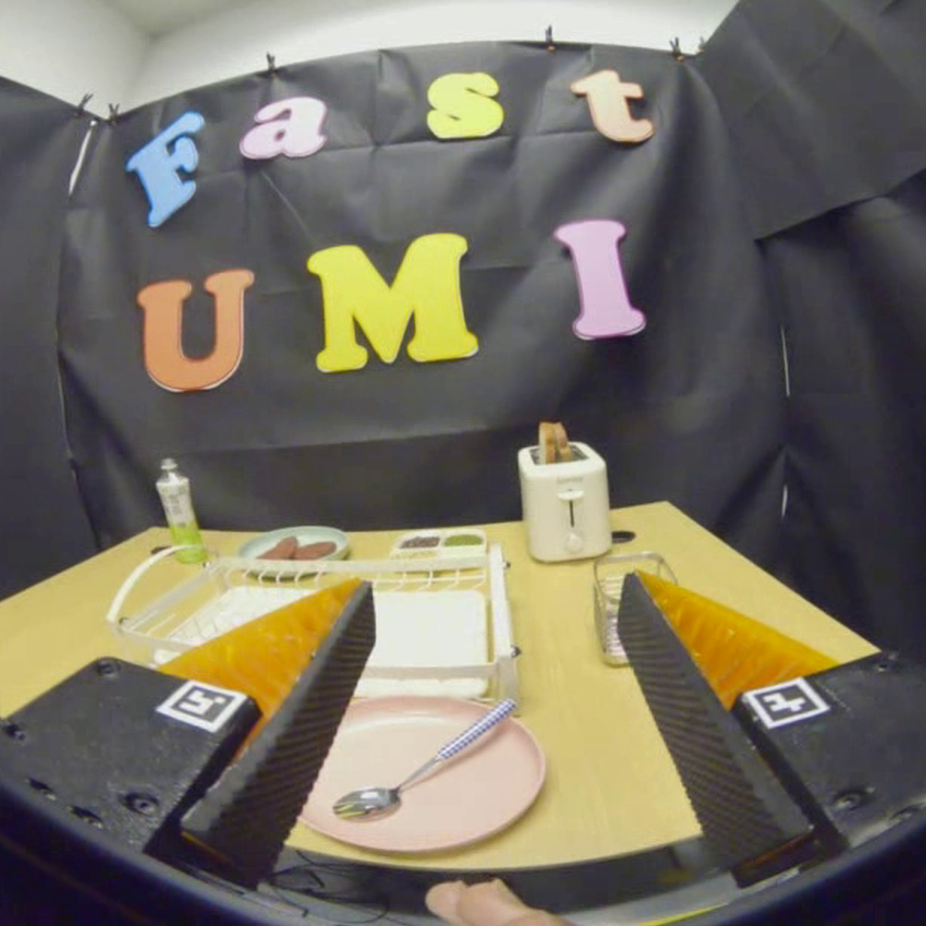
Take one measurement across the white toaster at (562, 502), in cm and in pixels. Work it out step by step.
Physical span ≈ 12.2 cm
Edge pixels: (521, 506), (609, 498)
Apparent span = √((609 − 521)² + (506 − 498)²) = 88 px
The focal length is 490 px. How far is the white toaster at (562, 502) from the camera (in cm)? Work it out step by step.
Depth = focal length × physical span / apparent span = 490 × 12.2 / 88 = 67.9 cm
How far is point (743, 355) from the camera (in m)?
1.00
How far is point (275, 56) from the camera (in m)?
0.93
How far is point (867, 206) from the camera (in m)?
0.62
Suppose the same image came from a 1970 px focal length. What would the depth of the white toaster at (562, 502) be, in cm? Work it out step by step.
Depth = focal length × physical span / apparent span = 1970 × 12.2 / 88 = 273.1 cm
